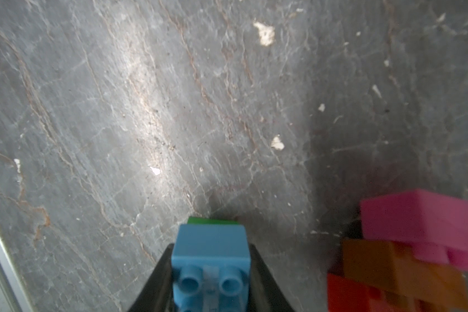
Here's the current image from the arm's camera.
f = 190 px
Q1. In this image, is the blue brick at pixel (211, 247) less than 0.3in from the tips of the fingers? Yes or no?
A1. no

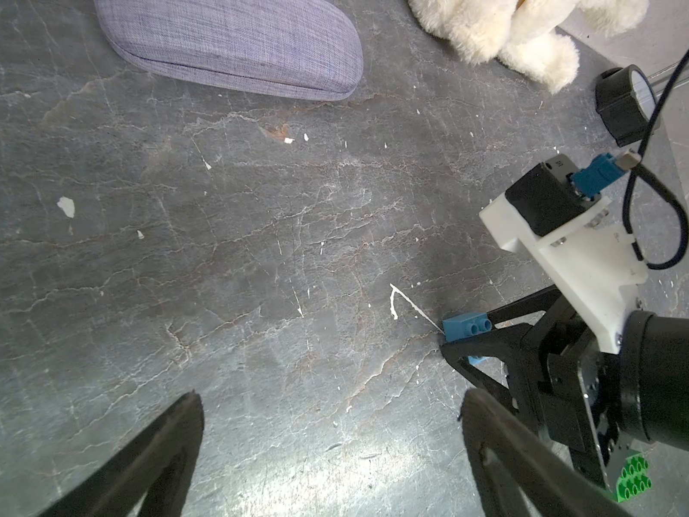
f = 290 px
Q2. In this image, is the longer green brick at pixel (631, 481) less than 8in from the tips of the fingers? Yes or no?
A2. no

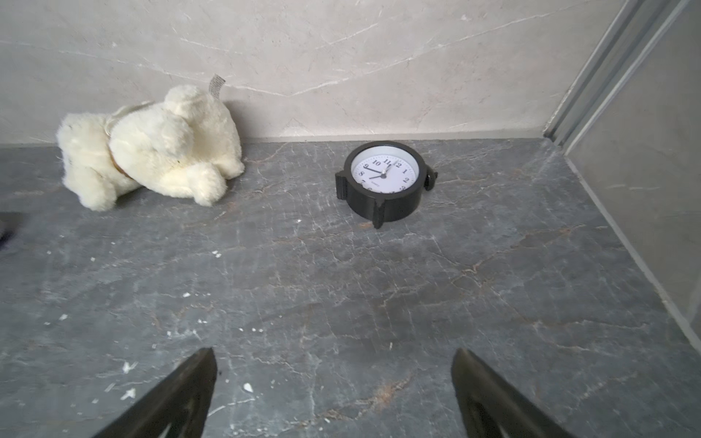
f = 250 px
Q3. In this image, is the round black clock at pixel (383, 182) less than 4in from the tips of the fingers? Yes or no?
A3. no

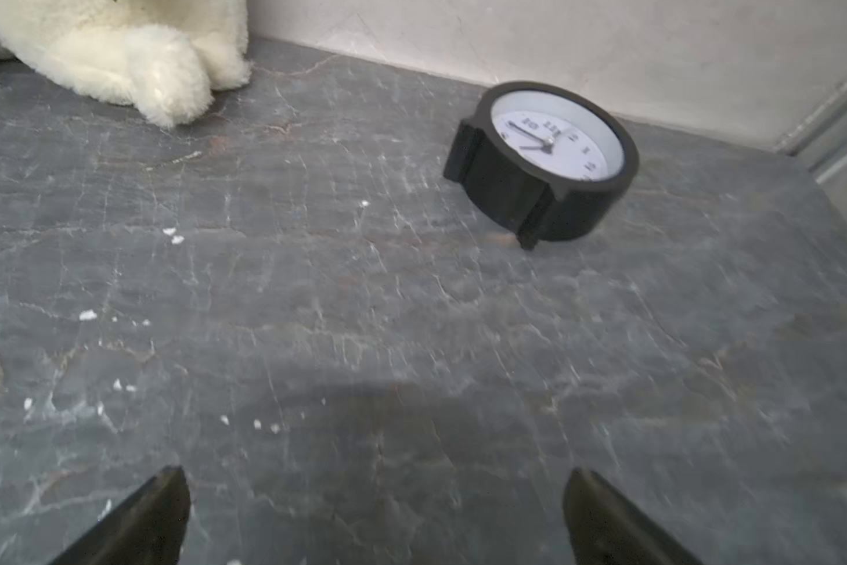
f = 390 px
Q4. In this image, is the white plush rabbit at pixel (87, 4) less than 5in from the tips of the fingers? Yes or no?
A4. no

